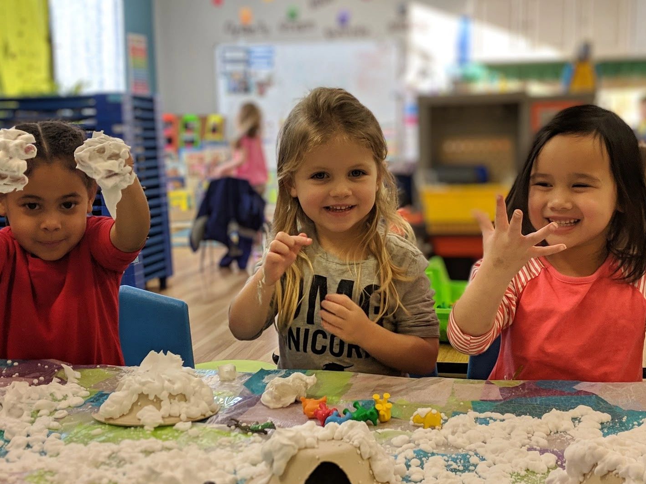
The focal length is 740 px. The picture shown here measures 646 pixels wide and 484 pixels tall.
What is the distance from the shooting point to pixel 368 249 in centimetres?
114

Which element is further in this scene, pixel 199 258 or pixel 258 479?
pixel 199 258

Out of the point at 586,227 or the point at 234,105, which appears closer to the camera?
the point at 586,227

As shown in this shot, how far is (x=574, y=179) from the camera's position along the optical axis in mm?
1001

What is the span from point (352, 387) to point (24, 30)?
15.1 feet

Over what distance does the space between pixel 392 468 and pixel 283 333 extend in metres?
0.49

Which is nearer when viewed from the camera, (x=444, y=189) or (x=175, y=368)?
(x=175, y=368)

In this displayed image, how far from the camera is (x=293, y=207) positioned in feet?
3.79

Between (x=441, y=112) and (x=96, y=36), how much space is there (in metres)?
3.45

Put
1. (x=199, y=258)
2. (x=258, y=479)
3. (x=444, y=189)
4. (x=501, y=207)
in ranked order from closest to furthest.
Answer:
1. (x=258, y=479)
2. (x=501, y=207)
3. (x=199, y=258)
4. (x=444, y=189)

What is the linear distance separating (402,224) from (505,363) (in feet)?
0.87

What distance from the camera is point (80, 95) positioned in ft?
8.18

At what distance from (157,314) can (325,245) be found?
0.28m

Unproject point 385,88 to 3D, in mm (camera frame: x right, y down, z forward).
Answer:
(528, -1292, 6267)

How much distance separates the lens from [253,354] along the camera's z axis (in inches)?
42.0

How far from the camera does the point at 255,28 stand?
639 cm

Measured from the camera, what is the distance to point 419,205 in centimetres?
349

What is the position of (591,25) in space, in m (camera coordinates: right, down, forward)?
(2.11, -1.70, 5.87)

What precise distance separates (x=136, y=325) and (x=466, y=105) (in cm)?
212

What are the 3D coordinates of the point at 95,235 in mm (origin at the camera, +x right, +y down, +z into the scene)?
(-338, -10, 1099)

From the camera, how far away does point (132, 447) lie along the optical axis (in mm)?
723

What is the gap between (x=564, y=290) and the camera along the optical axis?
3.46 feet

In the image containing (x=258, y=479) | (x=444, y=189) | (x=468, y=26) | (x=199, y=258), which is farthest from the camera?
(x=468, y=26)
